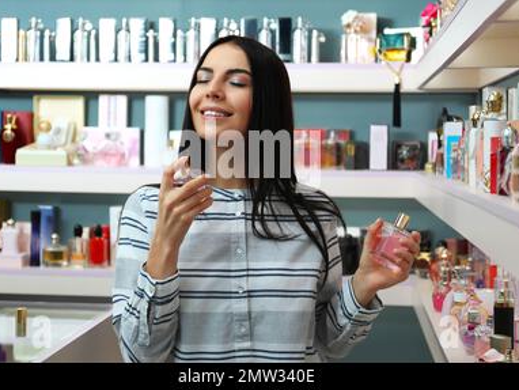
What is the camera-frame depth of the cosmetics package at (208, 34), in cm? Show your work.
Edges: (201, 17), (200, 56)
Physical span across the line of sight ≈ 16.2 cm
Span in pixels = √((201 − 200)² + (56 − 17)²) = 39 px
Focal length ≈ 860 px
Depth = focal length × physical span ÷ span in pixels = 860 × 16.2 ÷ 39 = 357.2 cm
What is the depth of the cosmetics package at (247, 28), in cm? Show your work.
Edges: (254, 17), (254, 39)
Physical span across the line of sight ≈ 9.0 cm
Span in pixels = 39 − 17 = 22 px
Depth = focal length × physical span ÷ span in pixels = 860 × 9.0 ÷ 22 = 351.8 cm
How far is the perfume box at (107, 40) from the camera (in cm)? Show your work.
Edges: (107, 18), (106, 63)
Physical span across the line of sight ≈ 19.2 cm
Span in pixels = √((107 − 106)² + (63 − 18)²) = 45 px
Depth = focal length × physical span ÷ span in pixels = 860 × 19.2 ÷ 45 = 366.9 cm
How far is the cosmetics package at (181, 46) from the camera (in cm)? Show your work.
Edges: (180, 28), (180, 63)
Physical span across the line of sight ≈ 14.5 cm
Span in pixels = 63 − 28 = 35 px
Depth = focal length × physical span ÷ span in pixels = 860 × 14.5 ÷ 35 = 356.3 cm
